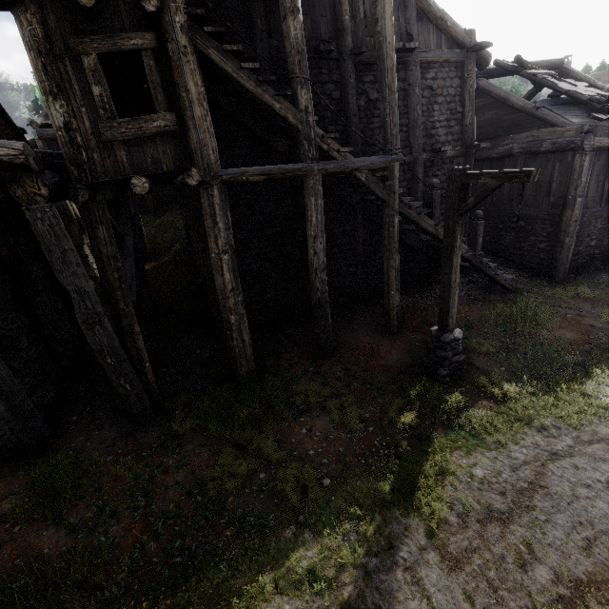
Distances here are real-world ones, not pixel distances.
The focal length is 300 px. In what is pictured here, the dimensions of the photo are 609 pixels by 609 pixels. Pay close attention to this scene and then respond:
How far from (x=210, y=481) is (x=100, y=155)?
617 cm

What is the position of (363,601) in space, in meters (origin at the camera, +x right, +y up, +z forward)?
(0.70, -3.55, 3.64)

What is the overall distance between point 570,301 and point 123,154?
45.5 feet

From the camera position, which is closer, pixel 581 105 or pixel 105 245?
pixel 105 245

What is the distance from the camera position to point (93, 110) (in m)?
5.39

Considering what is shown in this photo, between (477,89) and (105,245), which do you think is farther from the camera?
(477,89)

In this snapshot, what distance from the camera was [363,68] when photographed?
9.02 m

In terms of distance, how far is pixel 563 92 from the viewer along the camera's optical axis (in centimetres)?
1148

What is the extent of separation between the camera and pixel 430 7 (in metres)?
9.12

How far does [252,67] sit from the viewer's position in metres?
5.93

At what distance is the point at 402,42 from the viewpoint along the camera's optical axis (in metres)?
8.59

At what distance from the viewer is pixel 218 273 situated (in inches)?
270

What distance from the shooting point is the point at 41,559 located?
440 cm

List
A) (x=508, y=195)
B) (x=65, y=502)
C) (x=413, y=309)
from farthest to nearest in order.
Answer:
(x=508, y=195) → (x=413, y=309) → (x=65, y=502)

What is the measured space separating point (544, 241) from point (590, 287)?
2338mm

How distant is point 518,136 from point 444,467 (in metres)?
13.7

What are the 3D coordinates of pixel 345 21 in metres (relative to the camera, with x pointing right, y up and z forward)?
(1.13, 7.75, 8.34)

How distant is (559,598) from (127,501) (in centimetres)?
618

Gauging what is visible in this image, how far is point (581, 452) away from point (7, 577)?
8838 millimetres

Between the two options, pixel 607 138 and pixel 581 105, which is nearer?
pixel 607 138

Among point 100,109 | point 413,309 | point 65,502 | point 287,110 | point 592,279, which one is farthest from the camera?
point 592,279

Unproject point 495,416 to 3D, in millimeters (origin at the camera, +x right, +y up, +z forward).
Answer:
(3872, -2269, 6180)

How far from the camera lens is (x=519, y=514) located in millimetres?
4430
